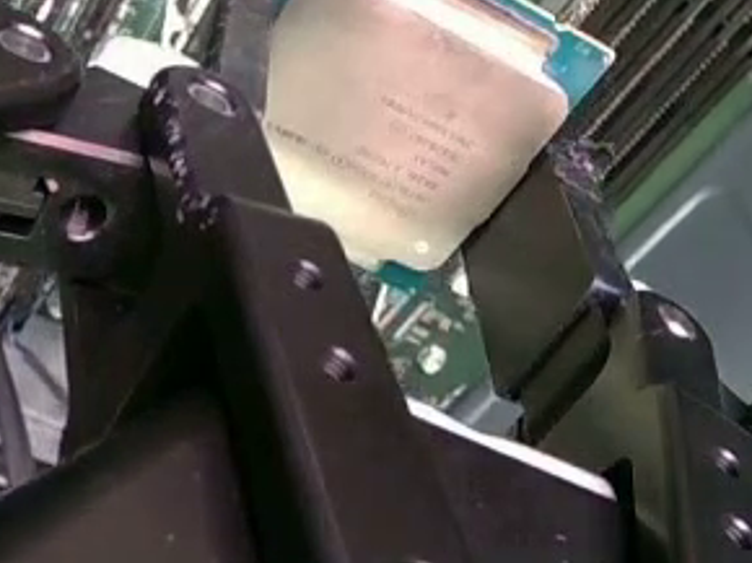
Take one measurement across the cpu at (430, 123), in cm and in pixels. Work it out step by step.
Physical span ≈ 4.2 cm
Edge pixels: (270, 28), (520, 176)
Span in pixels = √((520 - 270)² + (176 - 28)²) = 291 px
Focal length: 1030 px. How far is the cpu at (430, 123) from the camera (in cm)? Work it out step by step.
Depth = focal length · physical span / span in pixels = 1030 · 4.2 / 291 = 14.9 cm
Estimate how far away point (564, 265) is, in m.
0.134
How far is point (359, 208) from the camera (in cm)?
15.4
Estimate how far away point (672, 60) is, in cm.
22.3
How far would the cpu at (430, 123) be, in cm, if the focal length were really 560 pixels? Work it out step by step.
Depth = focal length · physical span / span in pixels = 560 · 4.2 / 291 = 8.1 cm
